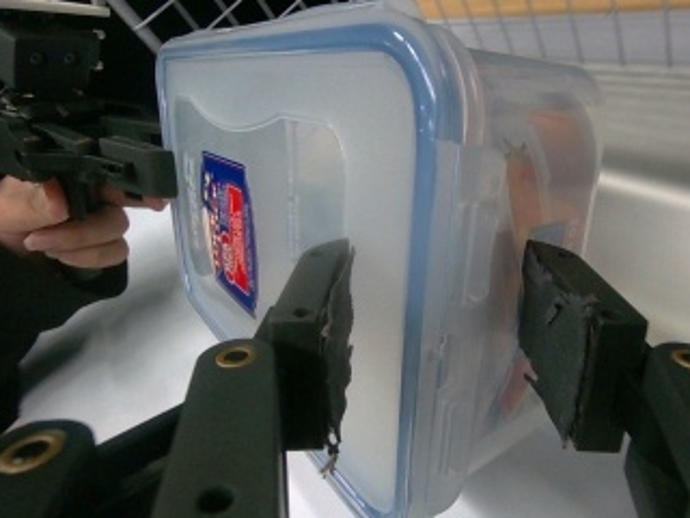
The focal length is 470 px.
Give me the depth of the point at (266, 361). Measure in inches.
2.6 in
please estimate depth for the point at (419, 348)
Measure in inches.
3.4 in
Between the point at (152, 223) and the point at (406, 253), how far is it in inches?
18.1 in
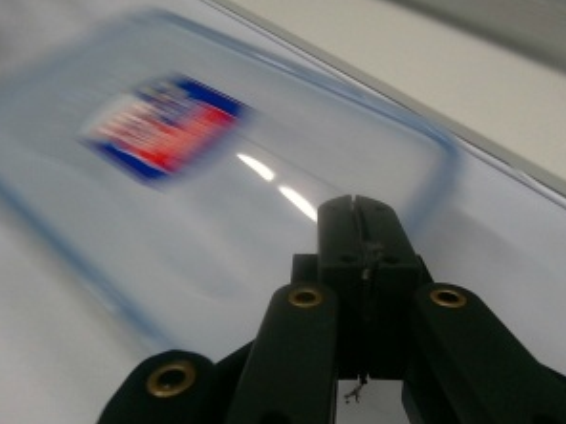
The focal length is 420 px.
Give me the depth of the point at (341, 191). Measure in inches.
8.8 in
please estimate depth for the point at (96, 268)
Measure in inches.
8.3 in
Between the point at (394, 314) and the point at (280, 256), how far is it in inches?
5.2 in
